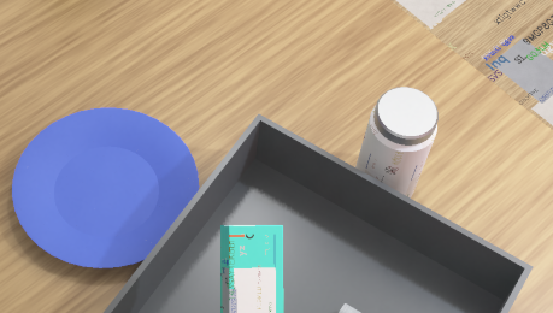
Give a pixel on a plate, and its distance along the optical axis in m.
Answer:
(103, 187), 1.095 m

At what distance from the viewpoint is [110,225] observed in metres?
1.073

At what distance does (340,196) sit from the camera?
3.589 feet

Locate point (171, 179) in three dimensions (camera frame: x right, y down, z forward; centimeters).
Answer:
(-10.7, 2.4, 110.0)

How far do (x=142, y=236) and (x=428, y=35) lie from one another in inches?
16.39

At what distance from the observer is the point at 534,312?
1.069 metres

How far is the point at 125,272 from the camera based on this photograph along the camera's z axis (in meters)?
1.051

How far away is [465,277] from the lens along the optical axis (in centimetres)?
107.6

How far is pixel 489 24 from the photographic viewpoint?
241.2 centimetres

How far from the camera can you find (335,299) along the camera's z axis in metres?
1.053

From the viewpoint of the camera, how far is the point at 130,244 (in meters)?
1.056

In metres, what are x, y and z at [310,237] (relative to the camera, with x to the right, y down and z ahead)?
(0.034, 0.082, 1.087)
